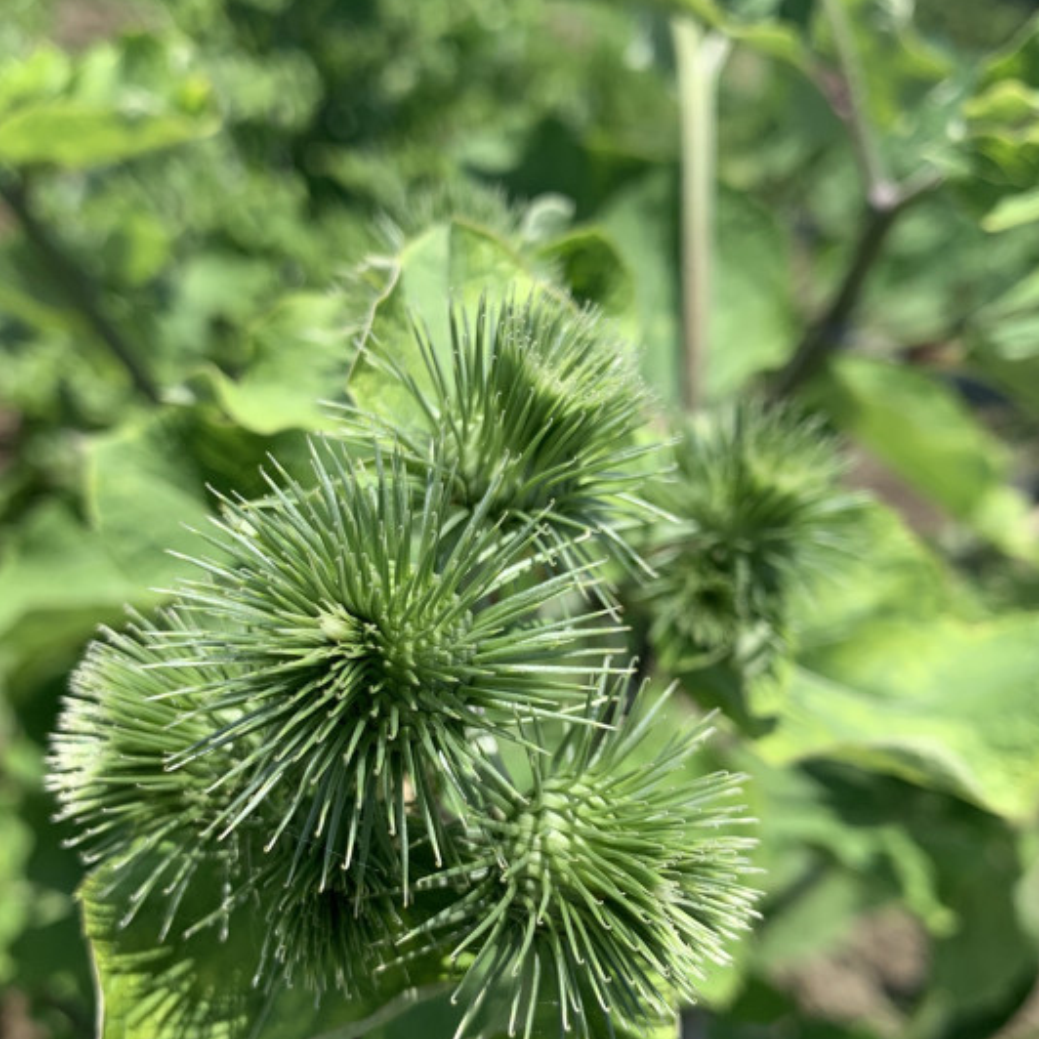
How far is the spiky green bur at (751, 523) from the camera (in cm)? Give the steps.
Edge pixels: (750, 403), (750, 676)
Actual span ≈ 3.9 cm
Span in pixels = 676 − 403 = 273 px
Focal length ≈ 1220 px
Distance from the camera = focal length × actual span ÷ span in pixels = 1220 × 3.9 ÷ 273 = 17.4 cm
